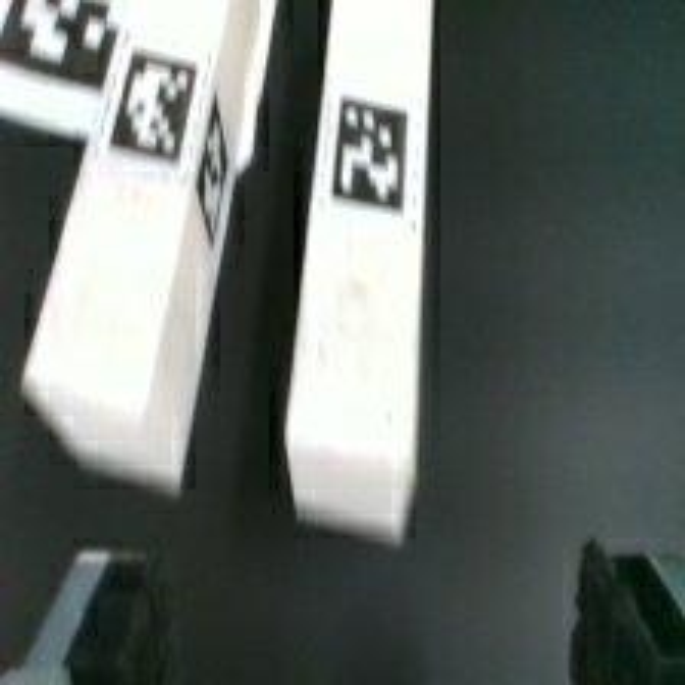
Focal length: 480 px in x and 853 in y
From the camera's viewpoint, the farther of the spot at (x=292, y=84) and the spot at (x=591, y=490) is the spot at (x=292, y=84).
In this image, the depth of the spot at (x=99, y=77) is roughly 19 cm.
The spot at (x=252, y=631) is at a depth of 13 cm.
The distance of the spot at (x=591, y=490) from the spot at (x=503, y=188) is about 7 cm.
